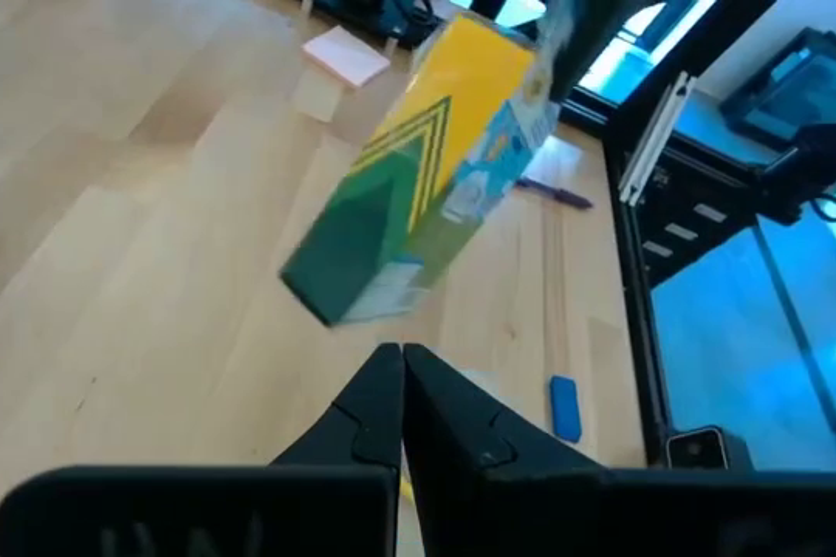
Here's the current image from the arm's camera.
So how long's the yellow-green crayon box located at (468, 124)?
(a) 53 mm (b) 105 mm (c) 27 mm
b
